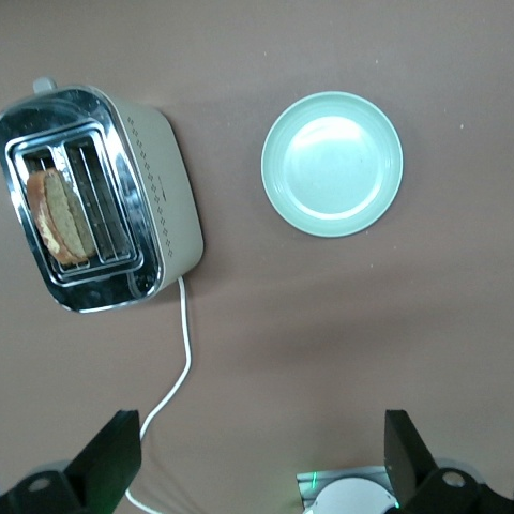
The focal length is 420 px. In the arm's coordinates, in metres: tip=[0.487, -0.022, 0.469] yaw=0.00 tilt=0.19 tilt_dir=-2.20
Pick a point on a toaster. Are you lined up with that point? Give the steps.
Toaster: at (111, 149)
Spot straight below the gripper: (318, 228)
Offset right in the picture ~ -0.215 m
Offset up in the picture ~ 0.115 m
Picture right, in the arm's axes = (cos(yaw), sin(yaw)) = (cos(0.00), sin(0.00)) = (1.000, 0.000)
Picture up, in the arm's axes = (-sin(yaw), cos(yaw)) = (0.000, 1.000)
Move = offset right * picture right + offset up * picture up = -0.215 * (1.000, 0.000) + 0.115 * (0.000, 1.000) = (-0.215, 0.115) m
Target = tip + move = (0.487, -0.022) + (-0.215, 0.115) = (0.272, 0.093) m
Distance to move = sqrt((-0.215)**2 + 0.115**2) = 0.244 m
Lined up (within 0.02 m)? 0.244 >= 0.02, so no
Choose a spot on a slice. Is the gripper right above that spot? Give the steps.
Slice: at (62, 225)
Spot straight below the gripper: (318, 228)
Offset right in the picture ~ -0.263 m
Offset up in the picture ~ 0.037 m
Picture right, in the arm's axes = (cos(yaw), sin(yaw)) = (cos(0.00), sin(0.00)) = (1.000, 0.000)
Picture up, in the arm's axes = (-sin(yaw), cos(yaw)) = (0.000, 1.000)
Move = offset right * picture right + offset up * picture up = -0.263 * (1.000, 0.000) + 0.037 * (0.000, 1.000) = (-0.263, 0.037) m
Target = tip + move = (0.487, -0.022) + (-0.263, 0.037) = (0.224, 0.015) m
Distance to move = sqrt((-0.263)**2 + 0.037**2) = 0.266 m
Lined up (within 0.02 m)? 0.266 >= 0.02, so no
